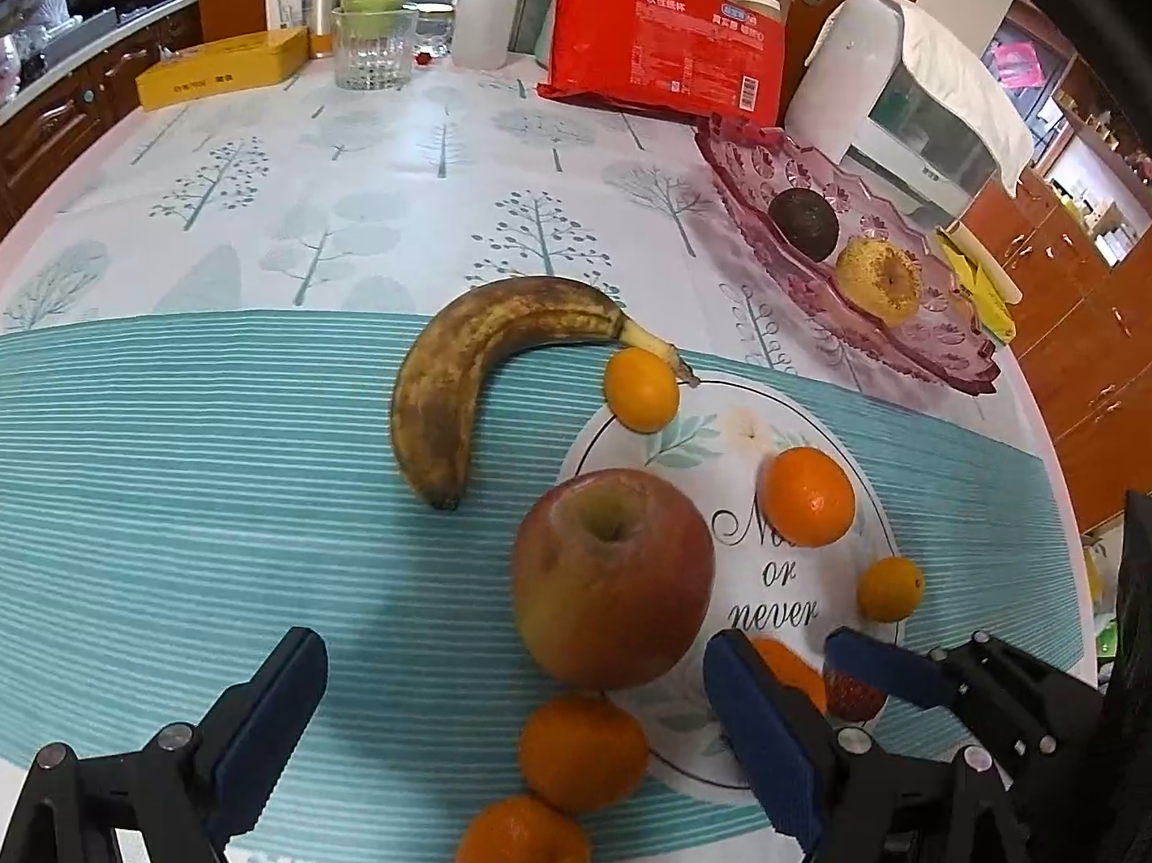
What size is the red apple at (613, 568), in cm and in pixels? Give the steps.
True span ~ 6.5 cm
Edges: (613, 469), (613, 688)
Apparent span = 688 - 469 = 219 px
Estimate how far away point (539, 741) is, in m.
0.133
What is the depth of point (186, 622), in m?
0.151
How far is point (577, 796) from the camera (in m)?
0.124
